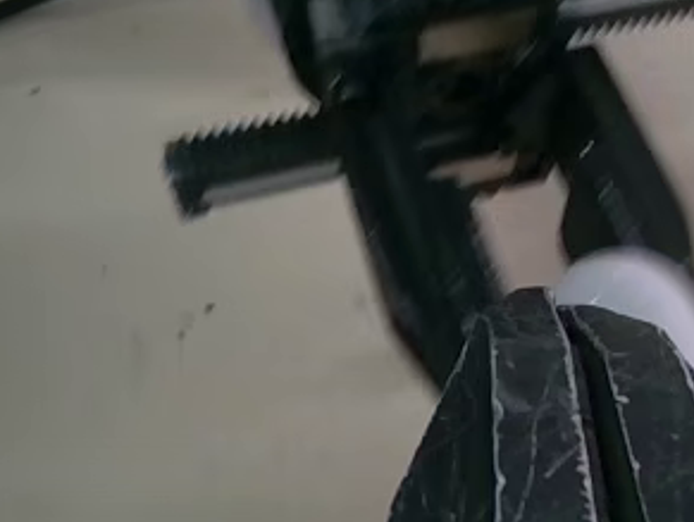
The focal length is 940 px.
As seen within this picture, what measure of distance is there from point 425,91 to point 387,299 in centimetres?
3.8

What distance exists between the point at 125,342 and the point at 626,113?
13.9 centimetres

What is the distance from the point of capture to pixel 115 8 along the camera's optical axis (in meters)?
0.294

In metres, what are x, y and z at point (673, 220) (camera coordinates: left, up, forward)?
(-0.051, 0.006, 0.139)

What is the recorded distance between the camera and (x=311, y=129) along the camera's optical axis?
0.560 feet

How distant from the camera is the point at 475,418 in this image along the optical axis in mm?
70

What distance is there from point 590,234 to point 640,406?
0.078m

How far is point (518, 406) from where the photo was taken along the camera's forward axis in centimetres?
6.9

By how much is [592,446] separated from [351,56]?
9.3 centimetres

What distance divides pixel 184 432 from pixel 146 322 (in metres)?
0.031

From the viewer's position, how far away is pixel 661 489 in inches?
2.45

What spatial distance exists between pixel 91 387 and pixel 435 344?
0.126 m

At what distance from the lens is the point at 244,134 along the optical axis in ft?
0.562

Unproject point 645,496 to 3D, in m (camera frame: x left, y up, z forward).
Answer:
(-0.020, -0.016, 0.062)

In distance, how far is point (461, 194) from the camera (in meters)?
0.140

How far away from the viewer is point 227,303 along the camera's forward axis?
0.238 meters

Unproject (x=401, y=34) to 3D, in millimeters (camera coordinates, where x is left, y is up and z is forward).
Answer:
(-9, 35, 142)

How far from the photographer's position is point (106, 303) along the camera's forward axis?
243 millimetres

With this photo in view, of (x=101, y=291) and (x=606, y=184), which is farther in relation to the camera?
(x=101, y=291)
